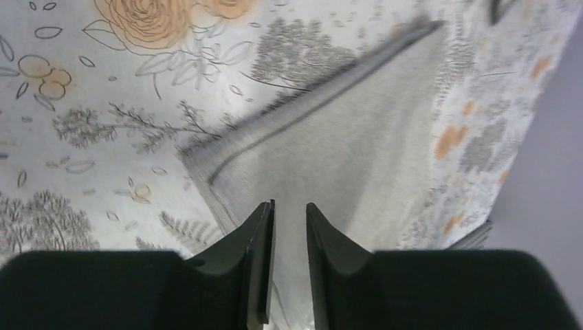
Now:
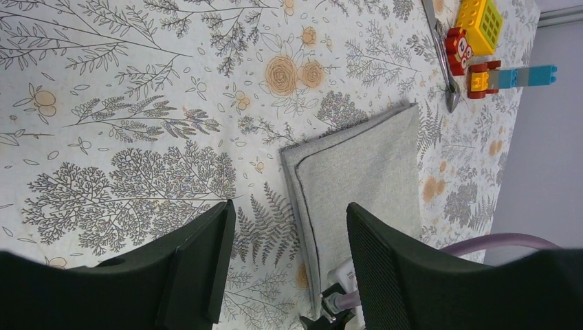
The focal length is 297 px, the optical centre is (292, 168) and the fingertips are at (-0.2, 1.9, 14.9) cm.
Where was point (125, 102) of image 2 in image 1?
out of view
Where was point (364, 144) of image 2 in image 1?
[347, 109]
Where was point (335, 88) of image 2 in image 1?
[286, 12]
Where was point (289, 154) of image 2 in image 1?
[196, 163]
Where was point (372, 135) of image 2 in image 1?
[362, 91]
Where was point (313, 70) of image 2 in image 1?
out of view
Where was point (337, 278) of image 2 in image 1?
out of view
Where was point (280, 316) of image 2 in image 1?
out of view
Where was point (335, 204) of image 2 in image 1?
[300, 207]
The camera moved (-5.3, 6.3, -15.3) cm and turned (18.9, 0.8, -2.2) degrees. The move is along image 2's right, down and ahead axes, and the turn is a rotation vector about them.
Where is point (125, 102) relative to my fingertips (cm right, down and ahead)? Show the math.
Match in image 1: out of view, so can't triangulate
Estimated depth ≈ 21.9 cm
Right of the camera ≈ -12.5 cm
Down from the camera ≈ -4.9 cm
Offset = (right, down, depth) - fingertips = (-12.5, -4.9, 21.9) - (-0.2, 1.9, 14.9) = (-12.3, -6.8, 7.0) cm
If I closed now, would that point be between the fingertips? no
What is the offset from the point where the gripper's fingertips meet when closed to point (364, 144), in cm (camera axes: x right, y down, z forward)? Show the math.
Match in image 1: (347, 109)
Lens distortion: small
Without the rotation = (347, 109) rotated by (-18.9, -0.8, 2.2) degrees = (343, 210)
Parallax in y = 210 - 144 = 66 px
Pixels from centre = 210 - 168 = 42 px
Depth = (focal length * move down - pixels from centre * move ahead) / parallax = (297 * 6.3 - 42 * (-15.3)) / 66 = (1871.1 - (-642.6)) / 66 = 2513.7 / 66 = 38.1 cm
Right of the camera = (x - centre x) * depth / focal length = (364 - 292) * 38.1 / 297 = 9.2 cm
Down from the camera = (y - centre y) * depth / focal length = (144 - 168) * 38.1 / 297 = -3.1 cm
Offset = (right, down, depth) - fingertips = (9.2, -3.1, 38.1) - (-0.2, 1.9, 14.9) = (9.4, -5.0, 23.2) cm
If I closed now, would that point be between the fingertips? no
